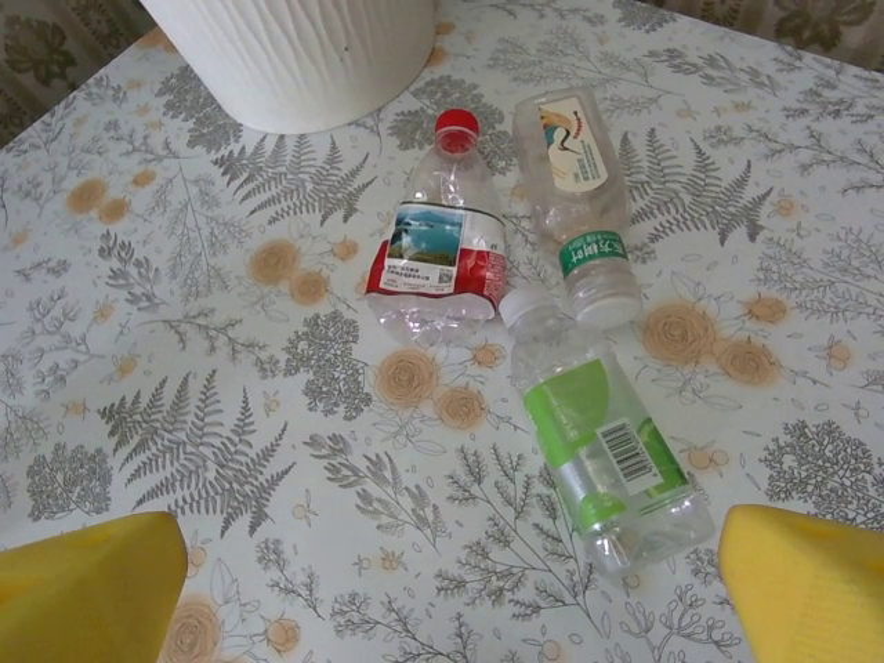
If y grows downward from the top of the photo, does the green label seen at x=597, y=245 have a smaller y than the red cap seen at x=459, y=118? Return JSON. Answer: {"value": "no"}
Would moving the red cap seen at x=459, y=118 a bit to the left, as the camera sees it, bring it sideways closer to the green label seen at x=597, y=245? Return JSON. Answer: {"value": "no"}
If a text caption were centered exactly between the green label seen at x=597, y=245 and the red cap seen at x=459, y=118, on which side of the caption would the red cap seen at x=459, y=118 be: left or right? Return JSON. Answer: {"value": "left"}
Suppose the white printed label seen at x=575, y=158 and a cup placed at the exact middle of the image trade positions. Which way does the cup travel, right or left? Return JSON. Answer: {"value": "right"}
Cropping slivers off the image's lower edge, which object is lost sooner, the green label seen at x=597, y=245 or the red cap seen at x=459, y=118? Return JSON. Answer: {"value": "the green label"}
